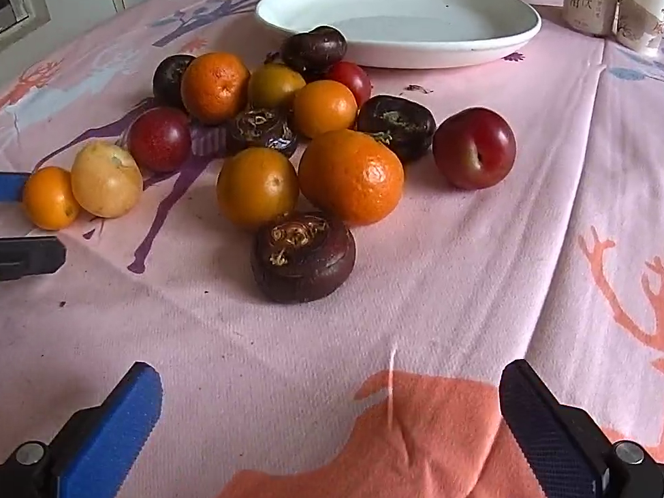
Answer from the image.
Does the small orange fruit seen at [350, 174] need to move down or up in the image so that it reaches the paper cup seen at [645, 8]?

up

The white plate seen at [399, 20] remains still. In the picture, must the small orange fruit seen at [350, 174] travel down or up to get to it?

up

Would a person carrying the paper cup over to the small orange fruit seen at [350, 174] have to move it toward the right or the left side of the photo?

left

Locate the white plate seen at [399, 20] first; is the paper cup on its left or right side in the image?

right

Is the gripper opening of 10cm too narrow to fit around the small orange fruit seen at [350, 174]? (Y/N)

N

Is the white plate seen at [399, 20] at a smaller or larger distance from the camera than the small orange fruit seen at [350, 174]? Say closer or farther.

farther

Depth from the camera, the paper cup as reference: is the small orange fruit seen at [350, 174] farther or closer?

closer

